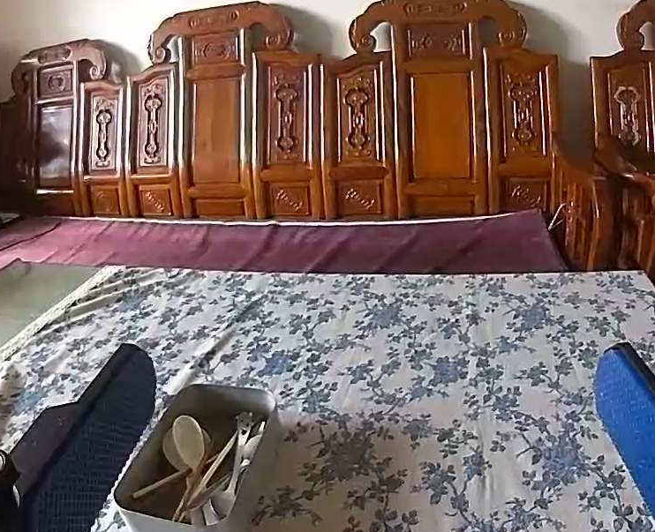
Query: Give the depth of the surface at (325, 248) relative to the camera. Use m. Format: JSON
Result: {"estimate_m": 1.387}
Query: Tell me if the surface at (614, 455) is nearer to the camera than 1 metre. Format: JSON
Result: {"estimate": true}
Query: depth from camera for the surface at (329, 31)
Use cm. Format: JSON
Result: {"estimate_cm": 156.2}
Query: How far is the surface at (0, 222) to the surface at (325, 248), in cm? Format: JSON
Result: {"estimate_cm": 131.7}
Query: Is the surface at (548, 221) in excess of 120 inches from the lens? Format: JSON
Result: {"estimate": false}
